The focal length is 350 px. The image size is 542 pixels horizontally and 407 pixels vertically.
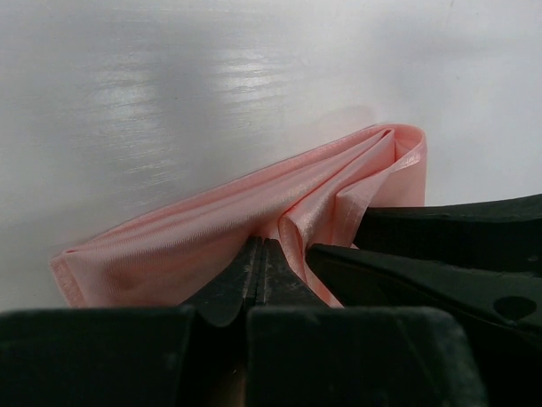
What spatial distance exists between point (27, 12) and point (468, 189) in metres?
0.281

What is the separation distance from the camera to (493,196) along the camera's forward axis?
0.297m

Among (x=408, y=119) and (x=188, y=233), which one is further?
(x=408, y=119)

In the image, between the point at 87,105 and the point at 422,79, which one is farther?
the point at 422,79

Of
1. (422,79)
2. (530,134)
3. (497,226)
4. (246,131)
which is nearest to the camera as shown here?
(497,226)

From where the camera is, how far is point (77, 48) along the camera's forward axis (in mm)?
101

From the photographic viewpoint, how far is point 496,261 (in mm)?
119

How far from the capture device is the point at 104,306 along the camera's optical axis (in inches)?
4.54

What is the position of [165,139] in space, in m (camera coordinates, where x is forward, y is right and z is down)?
(0.121, -0.037, -0.022)

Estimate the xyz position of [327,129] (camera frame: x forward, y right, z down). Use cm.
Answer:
(16.4, 2.7, -3.5)

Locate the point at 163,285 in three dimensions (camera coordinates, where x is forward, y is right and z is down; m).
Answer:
(0.126, -0.039, 0.030)

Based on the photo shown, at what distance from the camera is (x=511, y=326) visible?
7.6cm

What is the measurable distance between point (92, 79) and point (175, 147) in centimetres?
3.3

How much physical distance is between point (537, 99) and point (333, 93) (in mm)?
259

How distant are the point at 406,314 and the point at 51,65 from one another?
11.1cm

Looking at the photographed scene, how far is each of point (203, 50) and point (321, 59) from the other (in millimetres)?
56

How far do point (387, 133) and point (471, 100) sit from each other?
0.351 feet

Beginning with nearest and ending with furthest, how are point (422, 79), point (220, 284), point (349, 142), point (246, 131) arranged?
1. point (220, 284)
2. point (246, 131)
3. point (349, 142)
4. point (422, 79)

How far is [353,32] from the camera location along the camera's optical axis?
0.527 ft

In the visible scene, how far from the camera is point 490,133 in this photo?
267 mm

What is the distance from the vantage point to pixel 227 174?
13.8 centimetres

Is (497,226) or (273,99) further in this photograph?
(273,99)

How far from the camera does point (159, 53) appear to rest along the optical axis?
4.48 inches
